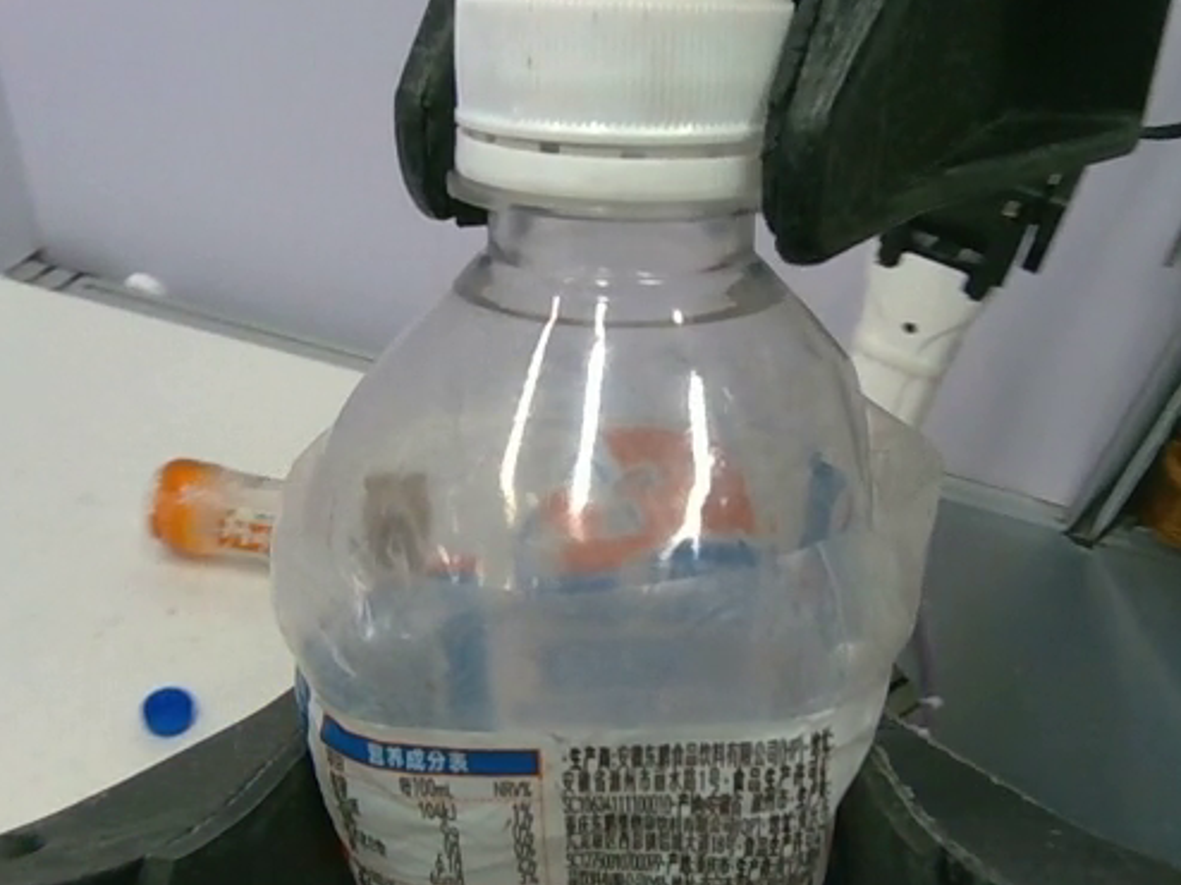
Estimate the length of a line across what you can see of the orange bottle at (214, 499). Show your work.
Real span ≈ 6.8 cm
Edges: (202, 561), (222, 464)
Span in the image = sqrt((222 - 202)^2 + (561 - 464)^2) = 99 px
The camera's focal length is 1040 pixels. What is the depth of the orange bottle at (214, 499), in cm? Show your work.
Distance = focal length * real span / span in the image = 1040 * 6.8 / 99 = 71.4 cm
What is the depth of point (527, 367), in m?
0.08
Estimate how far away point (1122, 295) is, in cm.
83.4
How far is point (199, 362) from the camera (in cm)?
90.8
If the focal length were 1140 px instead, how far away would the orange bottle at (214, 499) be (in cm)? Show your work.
Distance = focal length * real span / span in the image = 1140 * 6.8 / 99 = 78.3 cm
